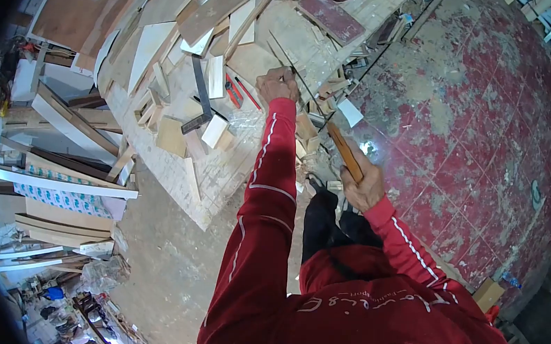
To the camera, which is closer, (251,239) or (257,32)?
(251,239)

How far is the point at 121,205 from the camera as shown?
1797 millimetres

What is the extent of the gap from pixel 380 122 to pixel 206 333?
3.825 feet

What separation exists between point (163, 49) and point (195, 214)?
0.585 m

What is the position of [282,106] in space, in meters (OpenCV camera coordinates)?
(0.013, -0.134, 0.425)

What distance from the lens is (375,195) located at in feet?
1.119

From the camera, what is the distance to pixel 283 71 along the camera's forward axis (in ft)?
1.516

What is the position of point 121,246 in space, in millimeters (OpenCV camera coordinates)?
(-1828, 862, 1912)

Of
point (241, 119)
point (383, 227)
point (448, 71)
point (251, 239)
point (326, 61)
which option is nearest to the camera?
point (251, 239)

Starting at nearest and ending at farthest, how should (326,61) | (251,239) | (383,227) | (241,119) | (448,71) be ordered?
(251,239), (383,227), (326,61), (241,119), (448,71)

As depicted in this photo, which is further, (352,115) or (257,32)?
(352,115)

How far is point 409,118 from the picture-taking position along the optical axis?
0.984m

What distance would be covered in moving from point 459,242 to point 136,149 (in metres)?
1.858

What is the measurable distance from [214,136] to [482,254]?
5.994 feet

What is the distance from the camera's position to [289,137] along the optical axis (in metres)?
0.425

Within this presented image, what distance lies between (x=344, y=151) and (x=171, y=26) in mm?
696

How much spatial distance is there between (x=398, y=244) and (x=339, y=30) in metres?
0.535

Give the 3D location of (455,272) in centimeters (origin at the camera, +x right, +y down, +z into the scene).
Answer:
(125.3, 75.6, 100.8)

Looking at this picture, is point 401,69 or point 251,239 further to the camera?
point 401,69

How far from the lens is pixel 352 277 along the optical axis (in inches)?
15.89

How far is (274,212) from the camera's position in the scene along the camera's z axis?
12.85 inches

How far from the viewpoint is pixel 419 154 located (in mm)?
991

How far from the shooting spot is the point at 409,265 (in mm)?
310
